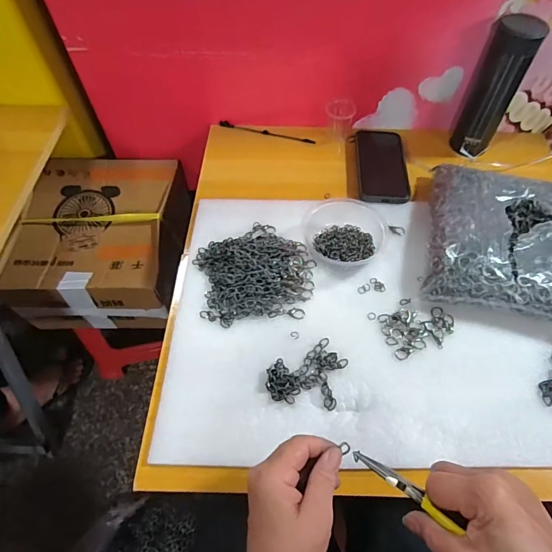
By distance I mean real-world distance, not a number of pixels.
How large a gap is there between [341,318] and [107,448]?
2.533 feet

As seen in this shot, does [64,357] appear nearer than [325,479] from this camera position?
No

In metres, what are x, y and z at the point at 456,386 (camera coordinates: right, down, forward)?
(0.216, 0.132, 0.436)

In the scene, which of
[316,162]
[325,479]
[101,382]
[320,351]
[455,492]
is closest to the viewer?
[455,492]

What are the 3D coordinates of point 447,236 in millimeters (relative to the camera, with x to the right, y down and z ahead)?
(229, -51, 501)

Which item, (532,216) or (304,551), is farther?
(532,216)

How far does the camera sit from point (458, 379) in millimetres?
440

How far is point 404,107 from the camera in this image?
68.7 cm

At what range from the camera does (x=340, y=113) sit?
681mm

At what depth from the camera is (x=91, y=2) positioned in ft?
1.982

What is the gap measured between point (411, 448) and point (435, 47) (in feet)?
1.943

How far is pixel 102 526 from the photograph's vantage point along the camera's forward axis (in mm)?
809

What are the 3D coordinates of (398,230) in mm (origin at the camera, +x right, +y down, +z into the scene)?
(185, -67, 566)

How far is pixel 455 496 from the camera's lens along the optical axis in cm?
26.2

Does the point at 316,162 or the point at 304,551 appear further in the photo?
the point at 316,162

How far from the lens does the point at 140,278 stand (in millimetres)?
659

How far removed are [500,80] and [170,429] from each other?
67.9 centimetres

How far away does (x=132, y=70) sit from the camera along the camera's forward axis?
67.7 cm

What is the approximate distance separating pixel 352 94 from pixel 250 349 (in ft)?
1.597

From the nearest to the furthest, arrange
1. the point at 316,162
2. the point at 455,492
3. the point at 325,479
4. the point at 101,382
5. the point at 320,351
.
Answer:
the point at 455,492, the point at 325,479, the point at 320,351, the point at 316,162, the point at 101,382

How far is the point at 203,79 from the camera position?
69.2 cm

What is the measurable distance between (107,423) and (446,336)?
0.875m

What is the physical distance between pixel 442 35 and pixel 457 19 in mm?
26
